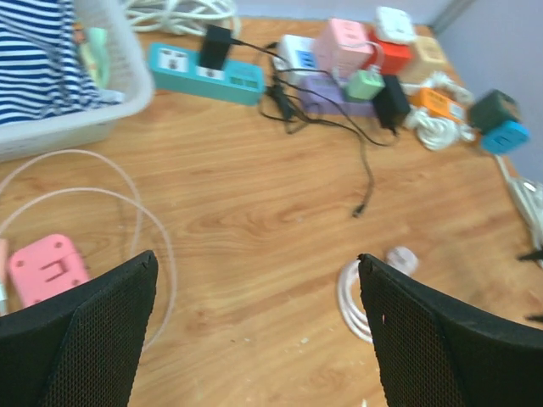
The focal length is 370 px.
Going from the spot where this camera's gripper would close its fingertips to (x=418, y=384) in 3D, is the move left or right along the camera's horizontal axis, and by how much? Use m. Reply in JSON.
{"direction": "right", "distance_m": 0.042}

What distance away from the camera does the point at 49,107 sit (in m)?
0.37

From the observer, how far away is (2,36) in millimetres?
351

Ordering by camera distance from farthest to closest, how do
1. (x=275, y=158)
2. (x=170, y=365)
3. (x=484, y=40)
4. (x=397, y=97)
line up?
(x=484, y=40) > (x=397, y=97) > (x=275, y=158) > (x=170, y=365)

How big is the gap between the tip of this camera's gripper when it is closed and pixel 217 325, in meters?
0.27

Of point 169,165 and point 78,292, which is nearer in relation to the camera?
point 78,292

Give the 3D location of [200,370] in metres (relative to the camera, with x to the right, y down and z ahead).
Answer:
(-0.072, 0.170, 0.366)

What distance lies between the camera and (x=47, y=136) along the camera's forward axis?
33.3cm

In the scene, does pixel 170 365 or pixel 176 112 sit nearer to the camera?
pixel 170 365

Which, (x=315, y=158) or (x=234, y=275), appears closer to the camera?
(x=234, y=275)

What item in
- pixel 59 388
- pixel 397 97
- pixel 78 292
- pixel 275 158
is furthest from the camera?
pixel 397 97

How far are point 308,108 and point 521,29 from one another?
1.680ft

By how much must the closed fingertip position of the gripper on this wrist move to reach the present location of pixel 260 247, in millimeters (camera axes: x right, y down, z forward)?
(-8, 33, 299)

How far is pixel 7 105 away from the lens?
0.34 metres

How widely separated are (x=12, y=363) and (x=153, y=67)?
1.494 feet

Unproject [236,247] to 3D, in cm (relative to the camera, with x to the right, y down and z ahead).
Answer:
(-4.2, 5.2, 43.5)

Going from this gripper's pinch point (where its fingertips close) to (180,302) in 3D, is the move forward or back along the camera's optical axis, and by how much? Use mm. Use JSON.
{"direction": "forward", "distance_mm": 236}

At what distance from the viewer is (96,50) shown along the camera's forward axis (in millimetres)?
373

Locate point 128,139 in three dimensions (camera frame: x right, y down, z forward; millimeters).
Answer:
(-172, -77, 433)

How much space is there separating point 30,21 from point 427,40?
57.9 cm

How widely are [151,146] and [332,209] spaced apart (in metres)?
0.25

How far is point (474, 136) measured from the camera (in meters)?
0.68

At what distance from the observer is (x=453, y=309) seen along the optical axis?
0.280ft

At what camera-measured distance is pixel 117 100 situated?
36.2 centimetres

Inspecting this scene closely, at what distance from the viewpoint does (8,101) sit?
0.34 m

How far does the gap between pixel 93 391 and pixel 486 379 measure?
0.09 meters
